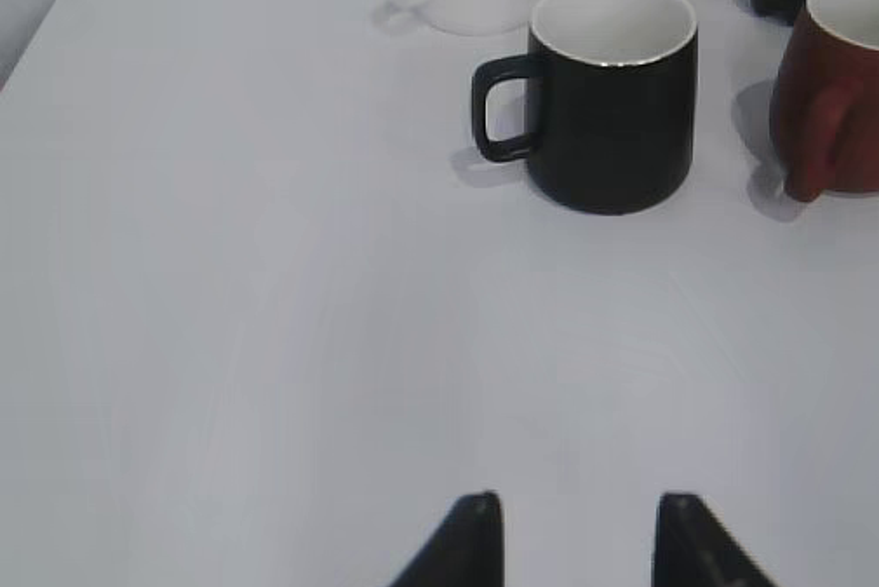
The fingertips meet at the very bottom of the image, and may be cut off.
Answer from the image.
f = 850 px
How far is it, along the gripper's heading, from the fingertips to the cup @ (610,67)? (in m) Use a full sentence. Along where the gripper points, the separation between its tips and the cup @ (610,67) is 0.297 metres.
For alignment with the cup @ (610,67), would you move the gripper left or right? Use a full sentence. Aligning the TCP with the cup @ (610,67) requires a shift to the right.
